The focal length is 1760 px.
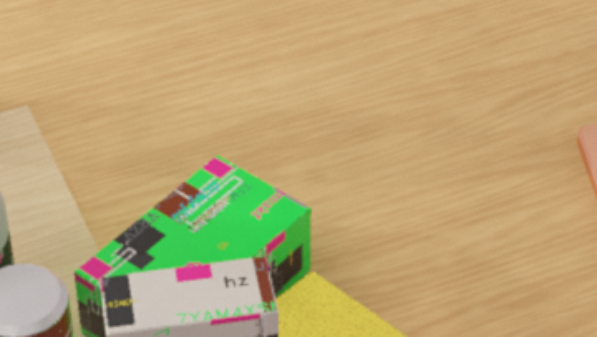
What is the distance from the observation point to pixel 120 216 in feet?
3.909

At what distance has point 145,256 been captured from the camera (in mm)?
1082

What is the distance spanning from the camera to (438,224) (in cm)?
118.6

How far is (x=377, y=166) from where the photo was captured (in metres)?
1.227

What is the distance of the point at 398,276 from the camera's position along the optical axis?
3.779 feet
